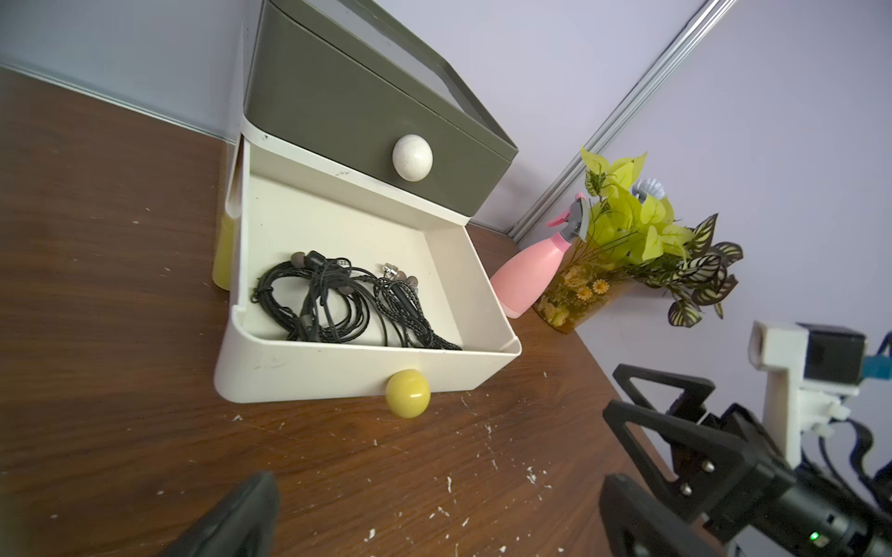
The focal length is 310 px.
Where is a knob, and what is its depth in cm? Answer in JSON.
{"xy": [413, 157], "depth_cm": 22.0}
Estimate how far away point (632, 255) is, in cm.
51.5
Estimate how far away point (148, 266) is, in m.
0.255
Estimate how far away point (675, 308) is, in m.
0.508
